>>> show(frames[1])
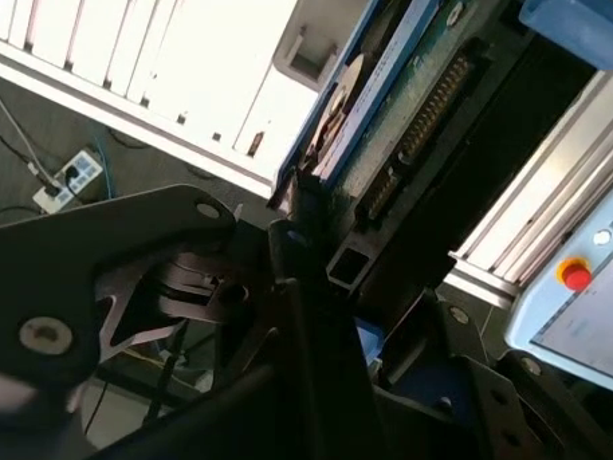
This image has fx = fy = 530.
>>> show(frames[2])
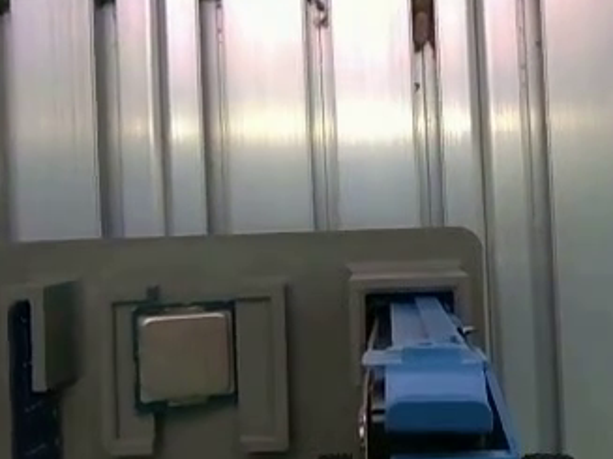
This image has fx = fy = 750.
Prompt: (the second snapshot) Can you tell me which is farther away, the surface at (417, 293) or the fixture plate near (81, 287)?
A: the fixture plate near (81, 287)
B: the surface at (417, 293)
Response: A: the fixture plate near (81, 287)

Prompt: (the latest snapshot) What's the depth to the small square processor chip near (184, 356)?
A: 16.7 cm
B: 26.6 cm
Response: B: 26.6 cm

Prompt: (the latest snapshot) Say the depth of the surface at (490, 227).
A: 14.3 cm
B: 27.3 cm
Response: B: 27.3 cm

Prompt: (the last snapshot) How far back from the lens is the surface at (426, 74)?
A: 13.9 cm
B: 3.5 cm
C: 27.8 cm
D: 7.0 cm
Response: C: 27.8 cm

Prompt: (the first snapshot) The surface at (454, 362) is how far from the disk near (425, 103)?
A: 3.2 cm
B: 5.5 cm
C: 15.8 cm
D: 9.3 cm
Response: B: 5.5 cm

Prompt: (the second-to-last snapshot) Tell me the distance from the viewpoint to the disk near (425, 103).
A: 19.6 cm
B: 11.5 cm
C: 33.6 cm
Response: B: 11.5 cm

